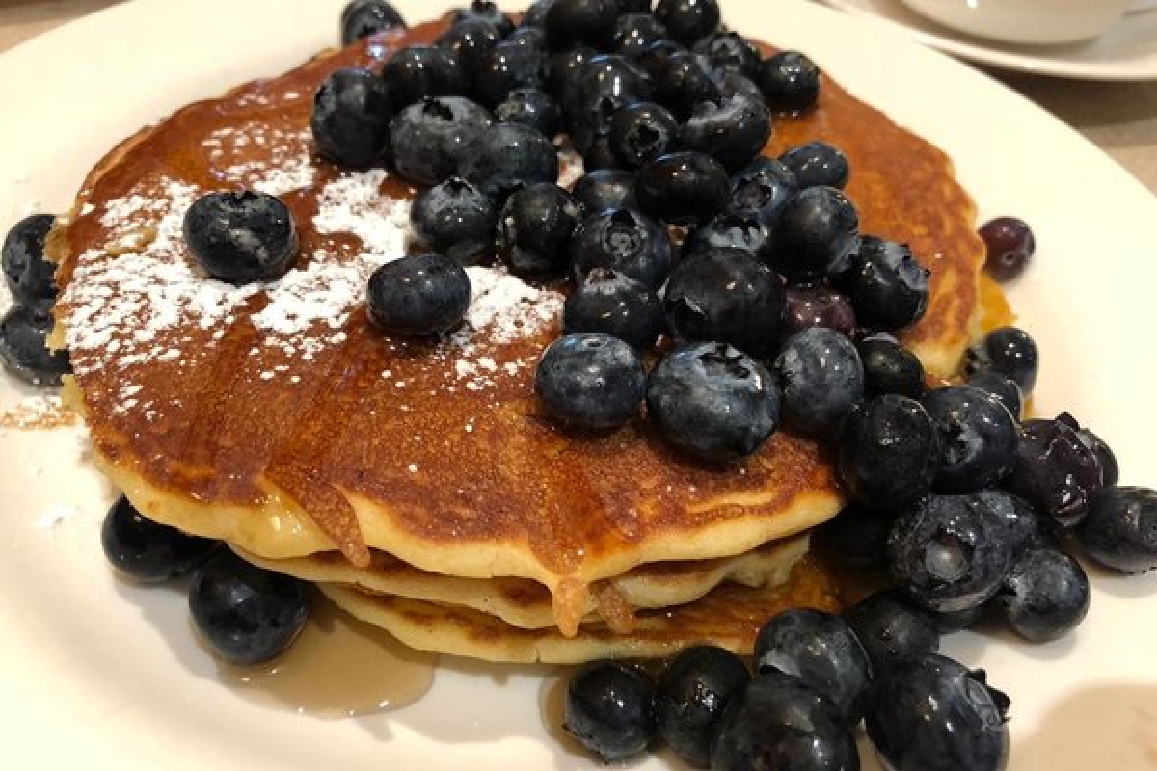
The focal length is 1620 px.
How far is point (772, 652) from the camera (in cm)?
22.4
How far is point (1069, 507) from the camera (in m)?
0.240
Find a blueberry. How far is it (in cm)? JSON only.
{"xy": [712, 401], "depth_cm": 22.1}
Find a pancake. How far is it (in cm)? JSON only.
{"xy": [413, 409], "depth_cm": 23.4}
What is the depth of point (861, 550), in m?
0.238
